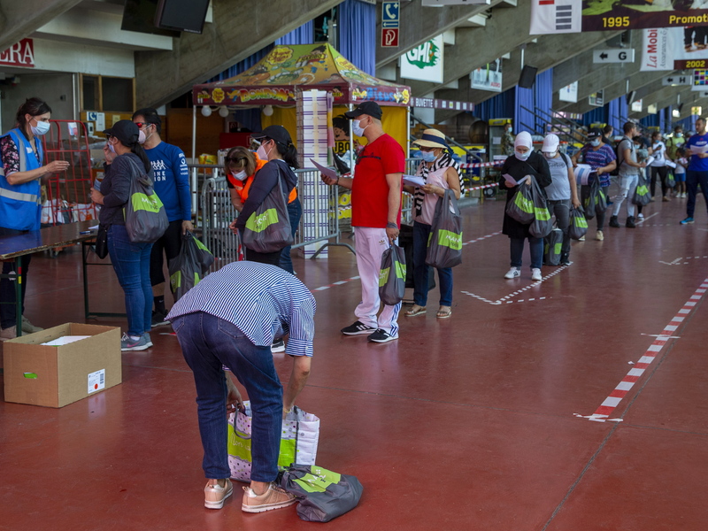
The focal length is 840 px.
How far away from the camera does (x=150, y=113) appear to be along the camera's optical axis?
21.0ft

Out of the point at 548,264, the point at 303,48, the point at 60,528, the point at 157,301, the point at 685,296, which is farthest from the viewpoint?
the point at 303,48

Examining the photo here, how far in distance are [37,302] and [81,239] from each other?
2149 mm

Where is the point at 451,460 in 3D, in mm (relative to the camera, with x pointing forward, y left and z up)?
(4066, -473, -944)

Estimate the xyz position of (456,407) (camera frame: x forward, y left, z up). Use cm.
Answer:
(490, -60, -83)

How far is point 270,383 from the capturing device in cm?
330

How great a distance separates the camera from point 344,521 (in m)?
3.44

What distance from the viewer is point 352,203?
20.8 ft

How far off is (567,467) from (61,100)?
11.6 m

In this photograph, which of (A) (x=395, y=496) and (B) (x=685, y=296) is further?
(B) (x=685, y=296)

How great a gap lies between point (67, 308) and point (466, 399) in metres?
4.16

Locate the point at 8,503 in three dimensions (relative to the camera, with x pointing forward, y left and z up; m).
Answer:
(3.58, 1.46, -1.01)

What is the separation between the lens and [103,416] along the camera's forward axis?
471cm

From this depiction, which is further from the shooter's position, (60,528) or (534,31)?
(534,31)

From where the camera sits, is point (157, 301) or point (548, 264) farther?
point (548, 264)

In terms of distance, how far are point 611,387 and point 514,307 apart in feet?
8.52

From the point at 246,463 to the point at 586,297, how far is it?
17.5 feet

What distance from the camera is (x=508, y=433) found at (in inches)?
175

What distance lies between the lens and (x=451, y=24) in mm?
17620

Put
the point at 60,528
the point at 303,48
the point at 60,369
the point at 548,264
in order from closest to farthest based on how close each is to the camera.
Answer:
the point at 60,528
the point at 60,369
the point at 548,264
the point at 303,48

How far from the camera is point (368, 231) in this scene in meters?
6.25

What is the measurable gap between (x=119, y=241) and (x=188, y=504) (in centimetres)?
269

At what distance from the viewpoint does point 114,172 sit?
18.7ft
